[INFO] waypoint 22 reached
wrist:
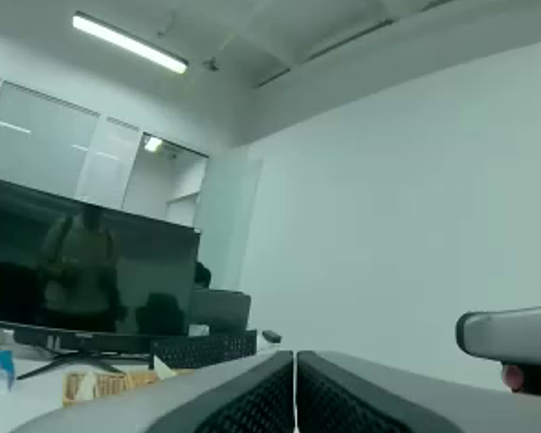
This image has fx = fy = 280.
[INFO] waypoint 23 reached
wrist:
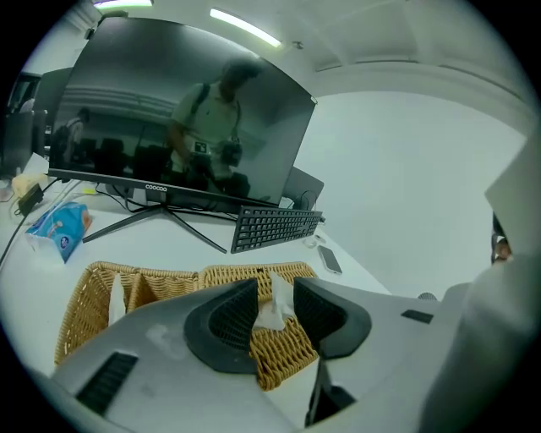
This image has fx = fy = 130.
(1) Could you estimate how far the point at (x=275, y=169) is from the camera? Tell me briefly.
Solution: 1.1 ft from the camera.
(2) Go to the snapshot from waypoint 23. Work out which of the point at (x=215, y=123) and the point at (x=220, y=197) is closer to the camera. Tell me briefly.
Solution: It looks like the point at (x=215, y=123) is nearer.
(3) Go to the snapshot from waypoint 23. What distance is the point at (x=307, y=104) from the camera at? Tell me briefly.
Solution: It's about 0.9 ft away.
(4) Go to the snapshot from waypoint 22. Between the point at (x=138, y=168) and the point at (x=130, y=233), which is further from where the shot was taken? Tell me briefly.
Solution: The point at (x=138, y=168) is the more distant one.
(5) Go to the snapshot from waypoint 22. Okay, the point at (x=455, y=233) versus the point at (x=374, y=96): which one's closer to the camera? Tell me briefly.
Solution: The point at (x=455, y=233) is in front.
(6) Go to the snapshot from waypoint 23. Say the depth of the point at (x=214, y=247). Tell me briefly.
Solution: Its depth is about 1.0 ft.
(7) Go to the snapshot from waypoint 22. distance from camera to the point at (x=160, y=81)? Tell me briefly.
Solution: It's about 10.3 ft away.
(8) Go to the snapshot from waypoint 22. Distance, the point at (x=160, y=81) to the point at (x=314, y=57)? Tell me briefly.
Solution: Just about 6.2 ft.
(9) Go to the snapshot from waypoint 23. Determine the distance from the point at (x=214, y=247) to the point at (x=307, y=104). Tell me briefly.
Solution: The distance is about 1.5 ft.
